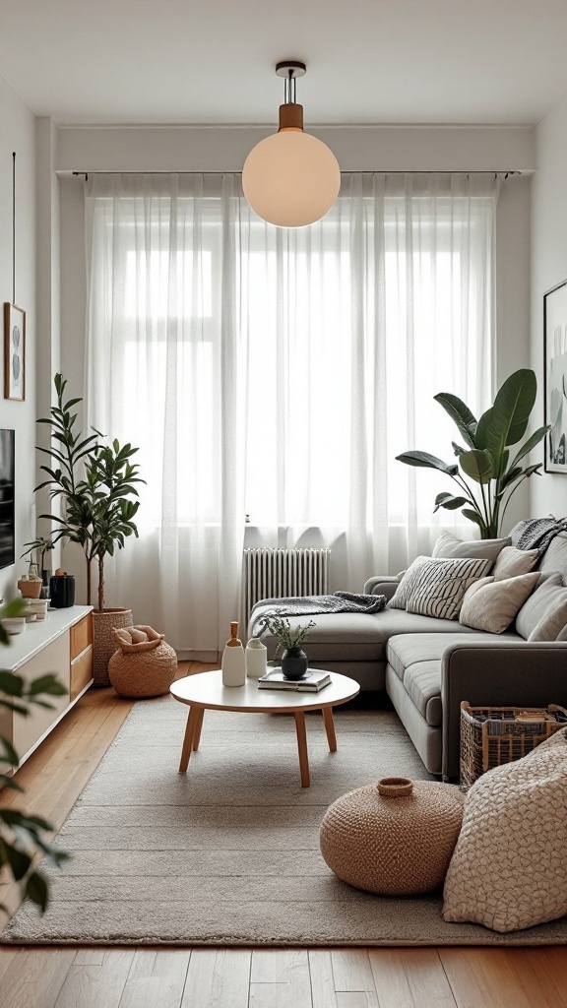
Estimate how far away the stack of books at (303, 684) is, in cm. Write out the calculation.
Opposite edges: (258, 680), (330, 681)
True size ~ 28.8 cm
Apparent size = sqrt((330 - 258)**2 + (681 - 680)**2) = 72 px
Focal length ~ 930 px
Distance from the camera = focal length * true size / apparent size = 930 * 28.8 / 72 = 372.0 cm
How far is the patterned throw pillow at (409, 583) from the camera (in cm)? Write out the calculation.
Opposite edges: (422, 556), (395, 608)
True size ~ 32.2 cm
Apparent size = sqrt((422 - 395)**2 + (608 - 556)**2) = 59 px
Distance from the camera = focal length * true size / apparent size = 930 * 32.2 / 59 = 507.6 cm
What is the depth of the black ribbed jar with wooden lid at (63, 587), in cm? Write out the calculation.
Opposite edges: (59, 569), (59, 609)
True size ~ 19.8 cm
Apparent size = 609 - 569 = 40 px
Distance from the camera = focal length * true size / apparent size = 930 * 19.8 / 40 = 460.4 cm
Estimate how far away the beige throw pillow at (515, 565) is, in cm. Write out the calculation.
Opposite edges: (493, 568), (539, 557)
True size ~ 22.5 cm
Apparent size = sqrt((539 - 493)**2 + (568 - 557)**2) = 47 px
Distance from the camera = focal length * true size / apparent size = 930 * 22.5 / 47 = 445.2 cm
